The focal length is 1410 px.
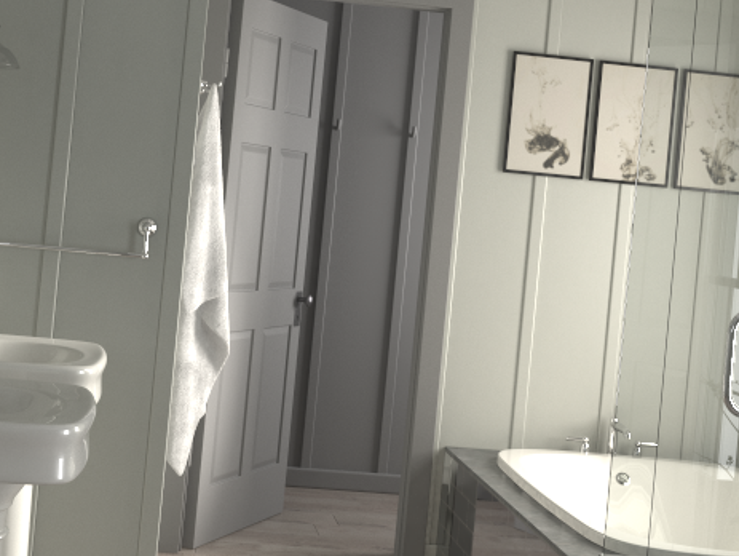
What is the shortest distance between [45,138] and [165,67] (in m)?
0.41

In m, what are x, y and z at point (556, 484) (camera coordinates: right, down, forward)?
(0.67, 0.74, 5.21)

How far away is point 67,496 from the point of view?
419cm

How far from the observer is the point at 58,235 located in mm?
4116

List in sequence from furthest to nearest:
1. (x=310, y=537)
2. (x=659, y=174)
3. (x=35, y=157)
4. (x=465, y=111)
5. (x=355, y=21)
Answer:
(x=355, y=21) → (x=310, y=537) → (x=465, y=111) → (x=35, y=157) → (x=659, y=174)

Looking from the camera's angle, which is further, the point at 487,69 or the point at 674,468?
the point at 487,69

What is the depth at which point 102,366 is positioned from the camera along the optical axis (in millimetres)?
3528

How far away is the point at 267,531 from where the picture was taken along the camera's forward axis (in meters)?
5.74

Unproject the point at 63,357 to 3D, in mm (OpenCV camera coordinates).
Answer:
(-824, 212, 3778)

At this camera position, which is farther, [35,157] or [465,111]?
[465,111]

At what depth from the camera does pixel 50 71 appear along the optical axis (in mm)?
4087

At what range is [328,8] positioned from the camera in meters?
6.53

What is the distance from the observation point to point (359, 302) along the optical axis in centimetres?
665

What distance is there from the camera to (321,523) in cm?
598

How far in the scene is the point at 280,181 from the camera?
570 centimetres

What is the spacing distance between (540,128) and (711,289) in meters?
2.26

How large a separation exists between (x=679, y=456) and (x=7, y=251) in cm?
200

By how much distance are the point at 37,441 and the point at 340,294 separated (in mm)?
4092

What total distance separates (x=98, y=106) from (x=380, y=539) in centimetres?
245

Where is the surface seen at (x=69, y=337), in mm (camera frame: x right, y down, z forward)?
(-888, 176, 4153)

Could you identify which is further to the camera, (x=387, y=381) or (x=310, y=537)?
(x=387, y=381)

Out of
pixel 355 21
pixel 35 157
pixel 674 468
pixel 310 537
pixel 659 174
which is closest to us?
pixel 674 468

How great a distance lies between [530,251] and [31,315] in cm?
206
